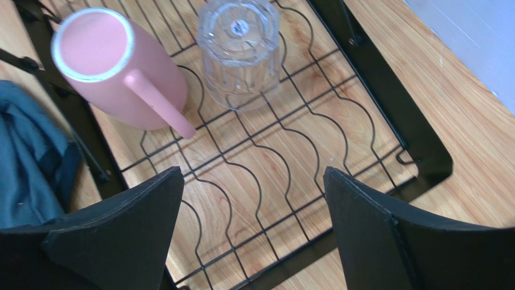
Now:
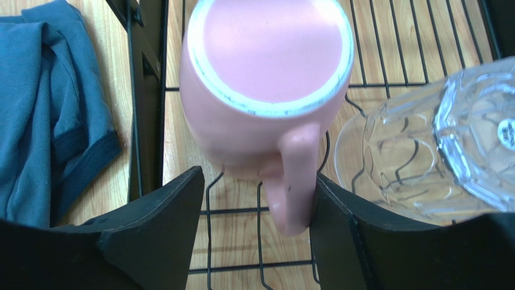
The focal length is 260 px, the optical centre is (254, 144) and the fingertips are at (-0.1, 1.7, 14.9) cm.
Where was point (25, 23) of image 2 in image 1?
out of view
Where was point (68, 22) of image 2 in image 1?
[8, 92]
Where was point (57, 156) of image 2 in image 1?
[46, 171]
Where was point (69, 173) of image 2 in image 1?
[60, 178]
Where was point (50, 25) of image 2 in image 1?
out of view
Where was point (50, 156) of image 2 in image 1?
[41, 172]
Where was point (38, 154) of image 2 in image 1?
[33, 174]
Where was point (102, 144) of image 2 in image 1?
[69, 151]
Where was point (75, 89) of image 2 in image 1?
[35, 129]
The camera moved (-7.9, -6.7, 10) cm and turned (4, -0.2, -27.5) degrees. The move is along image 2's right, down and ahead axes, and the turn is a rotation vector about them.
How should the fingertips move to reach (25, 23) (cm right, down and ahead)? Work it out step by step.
In image 1: out of view, so can't triangulate
Depth ≈ 18.9 cm
Right of the camera ≈ -16.8 cm
Down from the camera ≈ -8.8 cm
From the fingertips = (right, down, depth) − fingertips = (-16.8, -8.8, 18.9) − (-0.1, 1.7, 14.9) = (-16.7, -10.5, 4.0) cm
Would the fingertips close on that exact spot? no
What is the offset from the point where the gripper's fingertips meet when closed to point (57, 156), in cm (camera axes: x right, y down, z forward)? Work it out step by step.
In image 1: (46, 171)
Lens distortion: small
Without the rotation = (46, 171) rotated by (-4, 0.2, 27.5) degrees = (55, 90)
Shift in y = 90 − 156 = -66 px
Pixels from centre = 90 − 144 = -54 px
Depth = (focal length × move down − pixels from centre × move ahead) / shift = (260 × (-6.7) − (-54) × 10) / (-66) = (-1742 − (-540)) / (-66) = -1202 / (-66) = 18.2 cm
Right of the camera ≈ -14.0 cm
Down from the camera ≈ 0.9 cm
From the fingertips = (right, down, depth) − fingertips = (-14.0, 0.9, 18.2) − (-0.1, 1.7, 14.9) = (-13.9, -0.8, 3.3) cm
Would the fingertips close on that exact spot? no
